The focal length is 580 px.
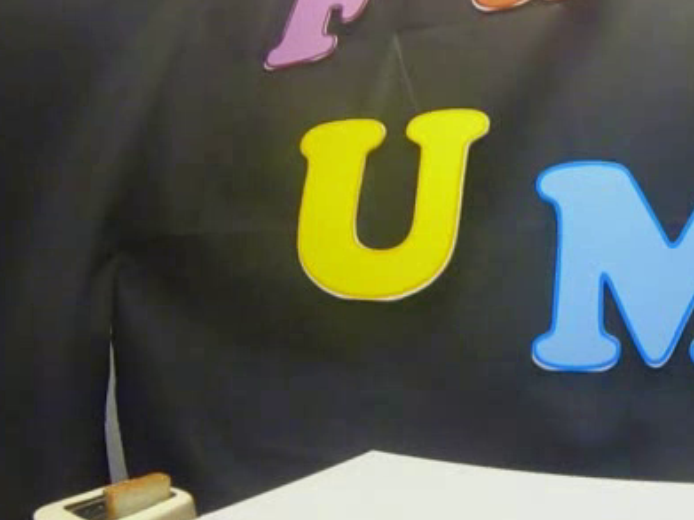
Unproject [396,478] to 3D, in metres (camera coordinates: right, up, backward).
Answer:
(0.030, -0.213, -0.479)

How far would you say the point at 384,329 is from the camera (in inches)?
31.53

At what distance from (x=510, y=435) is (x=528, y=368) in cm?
10.1

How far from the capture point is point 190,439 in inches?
38.57

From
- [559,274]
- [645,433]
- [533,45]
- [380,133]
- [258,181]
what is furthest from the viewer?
[258,181]

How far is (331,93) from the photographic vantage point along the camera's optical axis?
973 millimetres

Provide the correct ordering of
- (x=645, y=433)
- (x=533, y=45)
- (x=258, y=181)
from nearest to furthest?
(x=645, y=433), (x=533, y=45), (x=258, y=181)

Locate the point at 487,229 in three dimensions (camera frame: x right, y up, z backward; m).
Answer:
(0.182, 0.045, -0.746)

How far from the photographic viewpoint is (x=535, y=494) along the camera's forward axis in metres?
0.405

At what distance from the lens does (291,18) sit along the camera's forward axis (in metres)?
1.105

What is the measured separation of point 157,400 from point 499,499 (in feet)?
2.647

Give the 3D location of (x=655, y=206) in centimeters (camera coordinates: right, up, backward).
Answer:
(36.1, 7.9, -62.0)

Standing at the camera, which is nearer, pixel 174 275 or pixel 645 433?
pixel 645 433

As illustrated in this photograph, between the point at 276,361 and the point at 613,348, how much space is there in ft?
1.674

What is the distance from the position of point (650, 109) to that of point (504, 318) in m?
0.364

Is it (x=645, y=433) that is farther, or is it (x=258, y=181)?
(x=258, y=181)

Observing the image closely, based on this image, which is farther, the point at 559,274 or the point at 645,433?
the point at 559,274

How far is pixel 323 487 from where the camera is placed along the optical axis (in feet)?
1.517

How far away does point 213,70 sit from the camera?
1171mm

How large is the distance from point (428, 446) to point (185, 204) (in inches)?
26.45

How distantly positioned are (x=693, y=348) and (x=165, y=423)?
904 mm

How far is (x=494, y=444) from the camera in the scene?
68.3cm

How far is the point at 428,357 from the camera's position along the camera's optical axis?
755mm
